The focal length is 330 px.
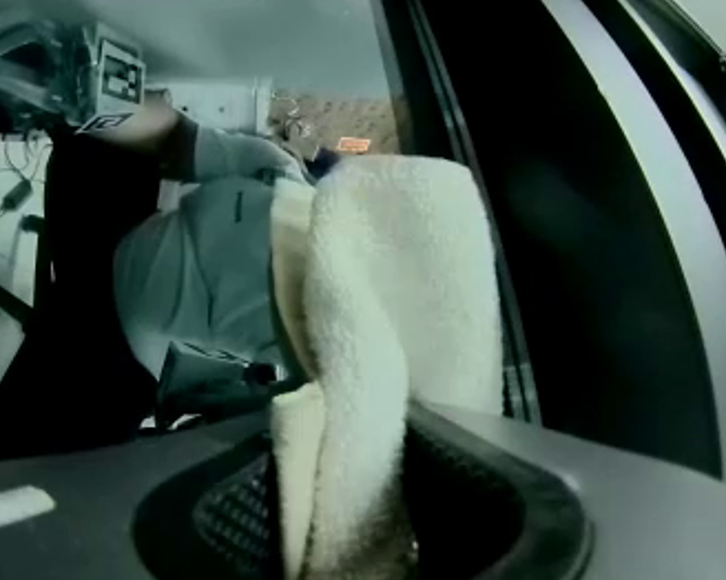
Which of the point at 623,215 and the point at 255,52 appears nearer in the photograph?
the point at 623,215

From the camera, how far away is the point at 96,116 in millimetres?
271

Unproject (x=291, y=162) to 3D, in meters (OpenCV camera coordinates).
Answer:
(-0.145, -0.250, 0.624)

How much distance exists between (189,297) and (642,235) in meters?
0.59

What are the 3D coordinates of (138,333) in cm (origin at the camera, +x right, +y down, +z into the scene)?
(-36.6, 8.1, 49.9)

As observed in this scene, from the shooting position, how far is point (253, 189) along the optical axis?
23.28 inches

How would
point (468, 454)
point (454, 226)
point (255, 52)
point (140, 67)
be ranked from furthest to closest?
1. point (255, 52)
2. point (140, 67)
3. point (454, 226)
4. point (468, 454)

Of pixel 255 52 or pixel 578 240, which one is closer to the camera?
pixel 578 240

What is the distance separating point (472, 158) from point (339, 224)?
4.74 inches

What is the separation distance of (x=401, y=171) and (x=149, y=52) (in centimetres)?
62.1

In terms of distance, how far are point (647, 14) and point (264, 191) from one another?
0.79 metres

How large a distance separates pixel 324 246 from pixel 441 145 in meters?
0.15

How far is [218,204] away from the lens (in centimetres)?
57.3

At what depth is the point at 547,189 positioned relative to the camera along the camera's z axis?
0.446ft

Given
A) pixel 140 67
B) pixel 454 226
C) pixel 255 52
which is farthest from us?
pixel 255 52

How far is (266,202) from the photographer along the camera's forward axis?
0.59 meters

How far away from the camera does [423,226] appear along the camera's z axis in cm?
10.8

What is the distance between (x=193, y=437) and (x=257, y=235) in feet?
1.77

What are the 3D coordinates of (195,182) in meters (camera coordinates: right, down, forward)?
(-0.329, -0.201, 0.593)

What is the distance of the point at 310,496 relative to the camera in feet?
0.33

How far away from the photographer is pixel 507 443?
0.07m

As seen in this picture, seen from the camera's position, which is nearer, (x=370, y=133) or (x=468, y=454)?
(x=468, y=454)

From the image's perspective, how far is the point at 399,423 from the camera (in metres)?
0.10
